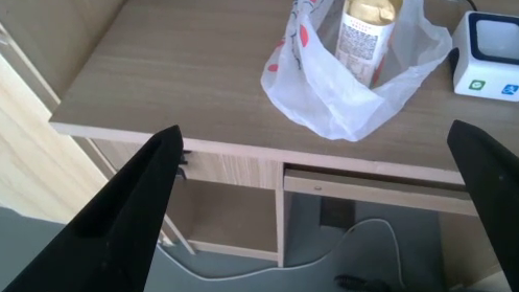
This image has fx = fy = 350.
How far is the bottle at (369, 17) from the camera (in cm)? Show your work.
Real span ≈ 5.8 cm
Endpoints: (344, 9), (394, 25)
Span in the image = √((394 − 344)² + (25 − 9)²) = 52 px
Distance from the camera = focal length × real span ÷ span in the image = 350 × 5.8 ÷ 52 = 39.0 cm
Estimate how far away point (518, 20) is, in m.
0.47
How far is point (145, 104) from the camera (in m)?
0.46
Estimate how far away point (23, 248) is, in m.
1.05
